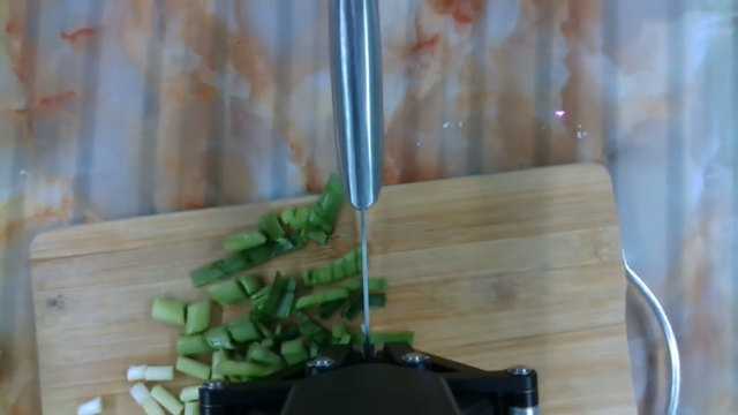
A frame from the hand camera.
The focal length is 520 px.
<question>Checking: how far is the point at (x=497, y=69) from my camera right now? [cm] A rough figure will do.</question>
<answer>About 32 centimeters from the camera.</answer>
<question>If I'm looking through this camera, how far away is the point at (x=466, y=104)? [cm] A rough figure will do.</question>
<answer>Roughly 32 centimeters.</answer>
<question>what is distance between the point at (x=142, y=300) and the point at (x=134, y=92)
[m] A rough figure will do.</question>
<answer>Just about 0.13 meters.</answer>
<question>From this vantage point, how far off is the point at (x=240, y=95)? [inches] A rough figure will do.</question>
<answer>13 inches, roughly.</answer>
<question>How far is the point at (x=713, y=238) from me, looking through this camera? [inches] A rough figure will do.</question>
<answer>It's about 12 inches away.</answer>
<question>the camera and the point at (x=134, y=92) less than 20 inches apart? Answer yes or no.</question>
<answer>Yes.</answer>
